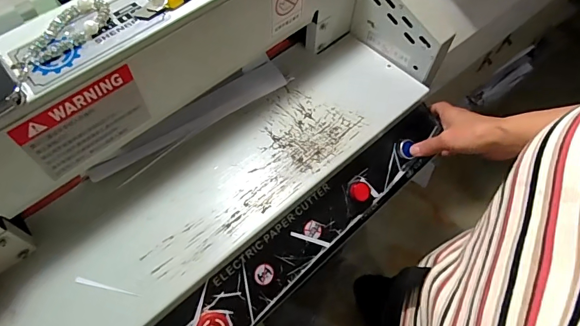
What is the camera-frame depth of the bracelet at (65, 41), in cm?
37.2
